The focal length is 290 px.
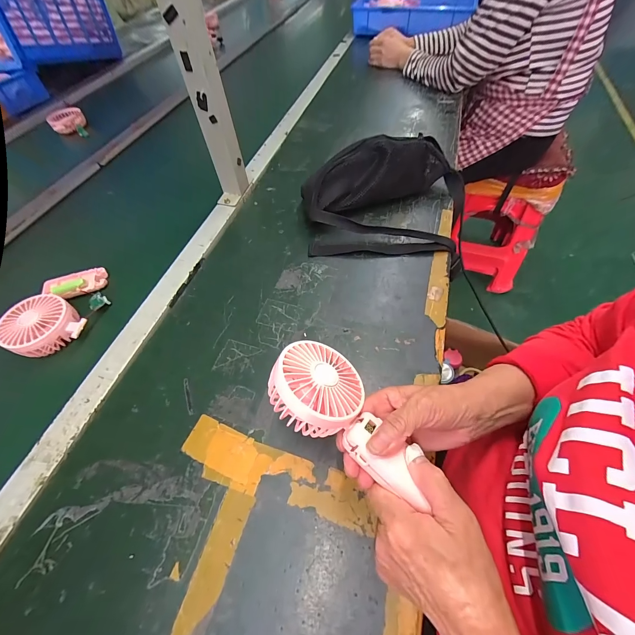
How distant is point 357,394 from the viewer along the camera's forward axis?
27.2cm

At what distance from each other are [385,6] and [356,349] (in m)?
1.315

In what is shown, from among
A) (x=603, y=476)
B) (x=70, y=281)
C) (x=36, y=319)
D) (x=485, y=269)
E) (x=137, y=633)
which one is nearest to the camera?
(x=603, y=476)

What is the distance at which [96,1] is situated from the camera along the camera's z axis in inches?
33.48

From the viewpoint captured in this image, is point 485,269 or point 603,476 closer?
point 603,476

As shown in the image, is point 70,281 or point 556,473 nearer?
point 556,473

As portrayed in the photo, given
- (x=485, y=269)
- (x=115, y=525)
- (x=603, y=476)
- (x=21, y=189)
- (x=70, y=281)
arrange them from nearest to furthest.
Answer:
(x=603, y=476), (x=115, y=525), (x=70, y=281), (x=21, y=189), (x=485, y=269)

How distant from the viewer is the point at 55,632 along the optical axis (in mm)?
256

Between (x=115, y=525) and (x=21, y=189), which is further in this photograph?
(x=21, y=189)

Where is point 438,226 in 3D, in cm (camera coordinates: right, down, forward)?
(21.1, -15.8, 50.9)

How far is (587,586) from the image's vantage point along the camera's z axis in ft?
0.509

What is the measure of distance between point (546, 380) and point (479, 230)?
144.5 centimetres

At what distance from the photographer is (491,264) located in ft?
3.807

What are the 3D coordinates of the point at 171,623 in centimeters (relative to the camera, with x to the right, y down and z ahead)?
(-12.7, 26.6, 25.4)

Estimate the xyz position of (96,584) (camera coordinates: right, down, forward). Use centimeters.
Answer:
(-20.6, 24.8, 27.3)

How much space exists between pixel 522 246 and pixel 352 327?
1021 mm

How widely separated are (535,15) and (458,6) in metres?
0.500

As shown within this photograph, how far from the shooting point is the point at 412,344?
38.7 cm

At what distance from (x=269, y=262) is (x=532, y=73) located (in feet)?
2.767

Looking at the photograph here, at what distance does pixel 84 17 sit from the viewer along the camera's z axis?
2.777 feet

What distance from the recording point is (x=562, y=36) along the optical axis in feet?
2.217

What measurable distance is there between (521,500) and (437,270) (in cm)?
30.6

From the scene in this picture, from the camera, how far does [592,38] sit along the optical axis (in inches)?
26.73
